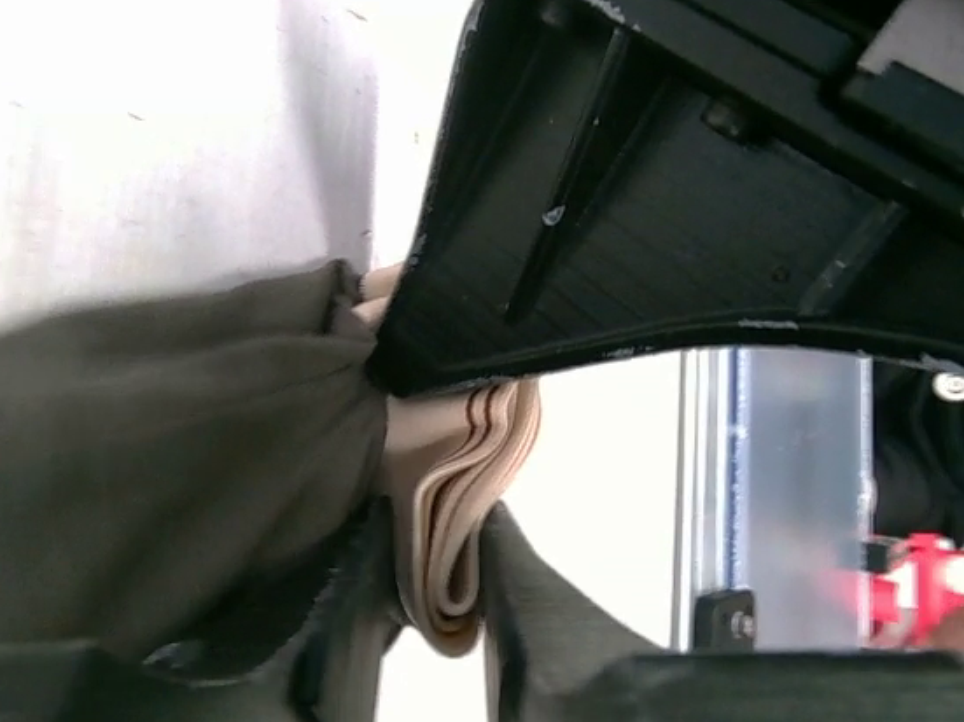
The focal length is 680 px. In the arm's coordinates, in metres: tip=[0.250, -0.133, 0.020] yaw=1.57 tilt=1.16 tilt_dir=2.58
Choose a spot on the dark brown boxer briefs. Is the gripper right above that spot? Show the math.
Dark brown boxer briefs: pixel (114, 444)
Where the gripper would land: (384, 506)
Gap right in the picture: about -0.065 m
Gap up in the picture: about 0.015 m
Picture right, in the arm's axes = (cos(yaw), sin(yaw)) = (cos(1.57), sin(1.57)) = (0.001, 1.000)
Picture up, in the arm's axes = (-sin(yaw), cos(yaw)) = (-1.000, 0.001)
Move = gap right * picture right + gap up * picture up = -0.065 * (0.001, 1.000) + 0.015 * (-1.000, 0.001) = (-0.015, -0.065) m
Target = tip + move = (0.250, -0.133) + (-0.015, -0.065) = (0.235, -0.198) m
Length of the move = sqrt((-0.015)^2 + (-0.065)^2) = 0.067 m
Lined up (within 0.02 m)? 0.067 >= 0.02, so no
